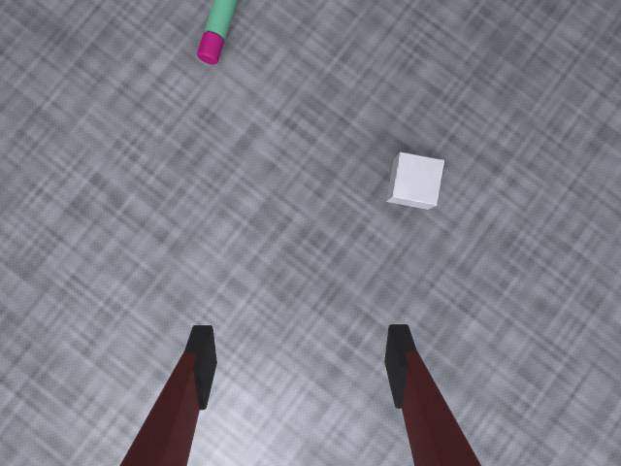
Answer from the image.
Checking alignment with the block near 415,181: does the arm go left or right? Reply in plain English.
Horizontally, the block near 415,181 is offset from the gripper to the right.
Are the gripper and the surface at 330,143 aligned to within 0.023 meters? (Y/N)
N
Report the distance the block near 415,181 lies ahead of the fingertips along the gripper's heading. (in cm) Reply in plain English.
The gripper's remaining advance to be level with the block near 415,181 is 9.5 centimeters.
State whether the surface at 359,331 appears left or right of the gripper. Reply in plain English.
Relative to my fingers, the surface at 359,331 is on my right.
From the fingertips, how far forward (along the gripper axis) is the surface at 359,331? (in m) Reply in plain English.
Along the tool axis, the surface at 359,331 sits beyond the tool tip by 0.067 meters.
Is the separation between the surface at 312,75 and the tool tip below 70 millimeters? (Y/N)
N
